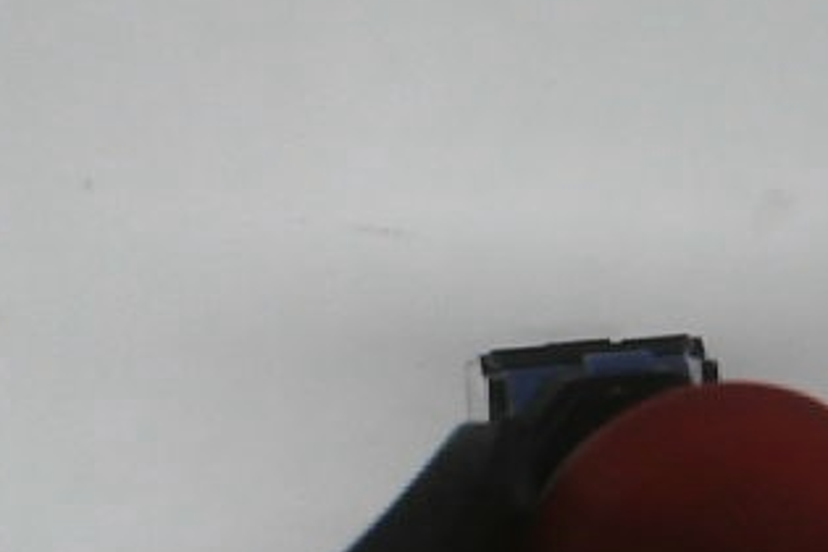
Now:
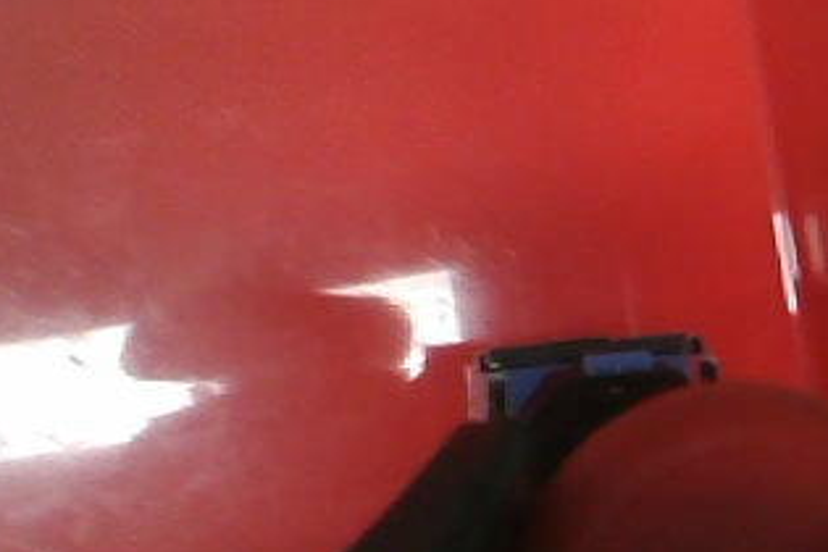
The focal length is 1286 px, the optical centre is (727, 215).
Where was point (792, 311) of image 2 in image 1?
out of view
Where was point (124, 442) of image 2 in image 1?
out of view
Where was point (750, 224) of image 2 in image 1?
out of view
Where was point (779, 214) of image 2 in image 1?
out of view
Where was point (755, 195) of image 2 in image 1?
out of view
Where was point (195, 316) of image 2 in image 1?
out of view
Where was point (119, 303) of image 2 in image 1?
out of view
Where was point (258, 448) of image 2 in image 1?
out of view
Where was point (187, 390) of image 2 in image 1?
out of view
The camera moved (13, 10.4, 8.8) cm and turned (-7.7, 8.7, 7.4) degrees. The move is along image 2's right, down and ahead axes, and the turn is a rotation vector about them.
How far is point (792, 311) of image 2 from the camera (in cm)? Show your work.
In image 1: out of view, so can't triangulate
Estimated depth ~ 22.0 cm
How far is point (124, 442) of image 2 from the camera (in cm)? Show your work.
In image 1: out of view, so can't triangulate
Estimated depth ~ 19.1 cm
